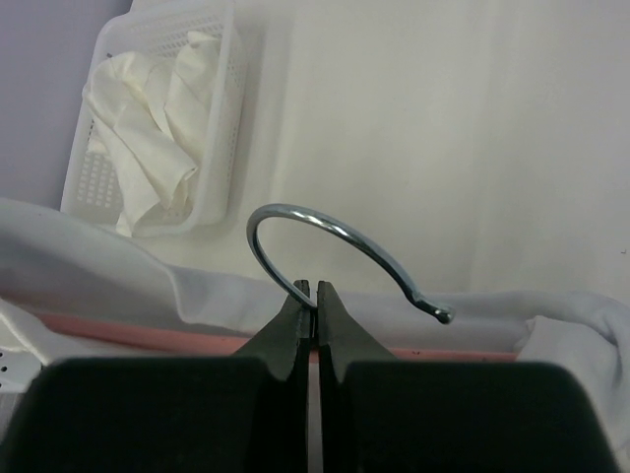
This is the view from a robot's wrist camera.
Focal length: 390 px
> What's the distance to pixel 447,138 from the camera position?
47.3 centimetres
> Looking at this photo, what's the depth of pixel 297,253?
52.2 centimetres
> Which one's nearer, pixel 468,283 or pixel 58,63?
Pixel 468,283
